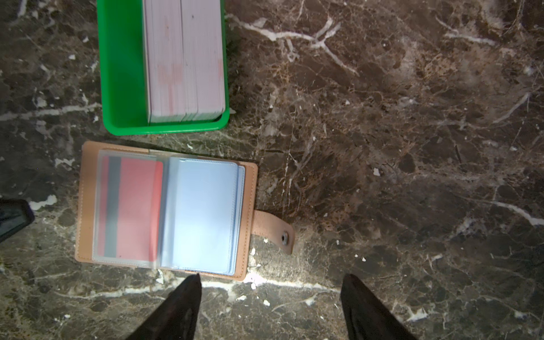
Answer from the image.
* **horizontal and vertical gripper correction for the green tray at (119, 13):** Left 12.1 cm, up 12.8 cm.
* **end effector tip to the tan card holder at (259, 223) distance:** 8.8 cm.
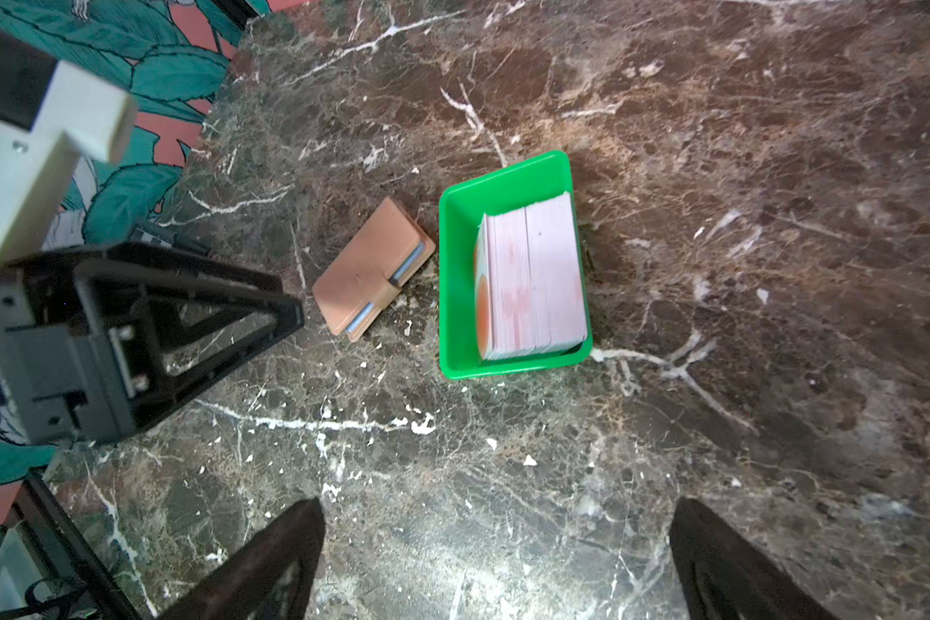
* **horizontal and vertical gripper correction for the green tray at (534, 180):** Right 2.7 cm, up 5.7 cm.
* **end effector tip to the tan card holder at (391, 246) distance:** 23.5 cm.
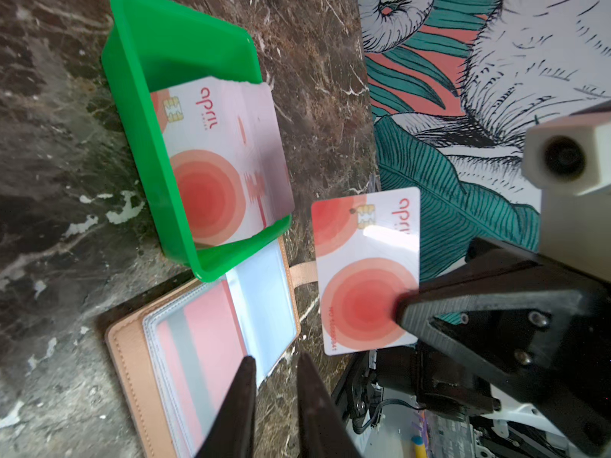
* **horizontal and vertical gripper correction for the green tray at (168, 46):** Left 6.1 cm, up 10.6 cm.
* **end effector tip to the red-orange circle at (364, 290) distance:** 6.0 cm.
